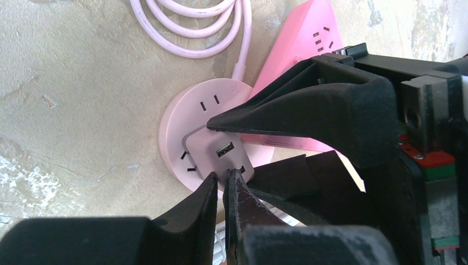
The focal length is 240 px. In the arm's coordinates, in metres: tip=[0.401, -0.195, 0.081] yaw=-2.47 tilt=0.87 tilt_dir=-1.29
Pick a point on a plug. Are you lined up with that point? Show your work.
Plug: at (213, 147)
Going straight down, the gripper lands at: (194, 156)
Offset right in the picture ≈ -0.008 m (measured parallel to the ground, though from here the point appears right of the landing spot)
Offset up in the picture ≈ 0.016 m
Picture right, in the arm's axes = (cos(yaw), sin(yaw)) = (cos(-2.47), sin(-2.47)) = (-0.783, -0.622)
Picture up, in the arm's axes = (-sin(yaw), cos(yaw)) = (0.622, -0.783)
Move = offset right · picture right + offset up · picture up = -0.008 · (-0.783, -0.622) + 0.016 · (0.622, -0.783) = (0.016, -0.008) m
Goal = tip + move = (0.401, -0.195) + (0.016, -0.008) = (0.417, -0.203) m
Distance to move = √(0.016² + (-0.008)²) = 0.018 m
Lined up (within 0.02 m)? 0.018 < 0.02, so yes
